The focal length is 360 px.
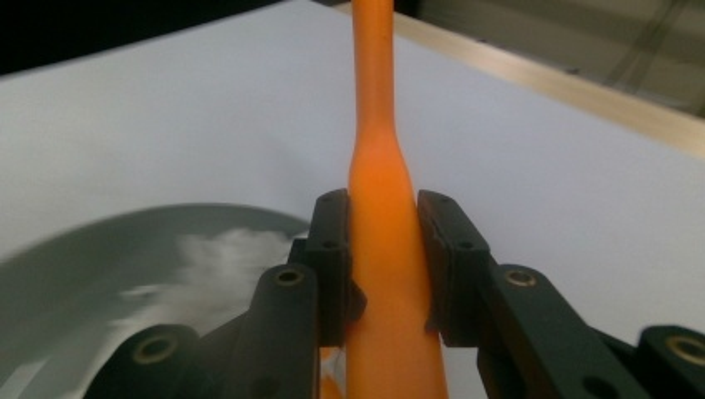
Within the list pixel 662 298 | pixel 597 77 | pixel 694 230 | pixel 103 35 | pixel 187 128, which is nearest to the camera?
pixel 662 298

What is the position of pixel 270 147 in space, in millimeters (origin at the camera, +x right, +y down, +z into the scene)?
(-55, -35, 245)

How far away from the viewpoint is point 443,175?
22.6 cm

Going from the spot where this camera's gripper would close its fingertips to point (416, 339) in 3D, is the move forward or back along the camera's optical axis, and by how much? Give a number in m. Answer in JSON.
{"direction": "back", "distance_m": 0.036}

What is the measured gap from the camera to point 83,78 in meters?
0.309

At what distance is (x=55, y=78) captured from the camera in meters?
0.308

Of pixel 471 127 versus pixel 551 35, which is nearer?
pixel 471 127

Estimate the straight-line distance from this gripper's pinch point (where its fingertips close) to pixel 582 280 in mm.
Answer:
125

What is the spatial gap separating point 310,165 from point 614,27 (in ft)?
4.141

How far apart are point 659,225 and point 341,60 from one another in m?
0.268

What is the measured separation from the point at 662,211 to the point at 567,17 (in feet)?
3.977

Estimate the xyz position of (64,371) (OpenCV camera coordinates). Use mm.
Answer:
(-114, 69, 143)

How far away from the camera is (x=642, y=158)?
0.238m

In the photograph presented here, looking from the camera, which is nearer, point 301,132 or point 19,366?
point 19,366

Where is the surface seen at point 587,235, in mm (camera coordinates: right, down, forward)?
(127, 20, 193)

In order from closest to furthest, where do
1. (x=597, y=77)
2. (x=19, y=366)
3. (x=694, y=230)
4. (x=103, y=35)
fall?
(x=19, y=366), (x=694, y=230), (x=103, y=35), (x=597, y=77)

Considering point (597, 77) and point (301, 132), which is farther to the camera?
point (597, 77)

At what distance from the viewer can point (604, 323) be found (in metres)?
0.159

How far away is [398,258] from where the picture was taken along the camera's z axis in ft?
0.300

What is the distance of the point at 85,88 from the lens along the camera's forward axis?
0.975ft

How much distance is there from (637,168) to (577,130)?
0.047 m

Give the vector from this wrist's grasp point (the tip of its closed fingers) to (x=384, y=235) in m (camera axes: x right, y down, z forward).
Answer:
(0.000, 0.003, -0.016)

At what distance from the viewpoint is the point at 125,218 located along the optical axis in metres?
0.199

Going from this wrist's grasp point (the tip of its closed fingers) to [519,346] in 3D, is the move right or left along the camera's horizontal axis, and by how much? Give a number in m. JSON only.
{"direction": "right", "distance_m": 0.017}

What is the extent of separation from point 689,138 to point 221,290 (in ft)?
1.199

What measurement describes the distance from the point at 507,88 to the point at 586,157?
9.2 cm

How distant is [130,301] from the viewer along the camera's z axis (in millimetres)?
164
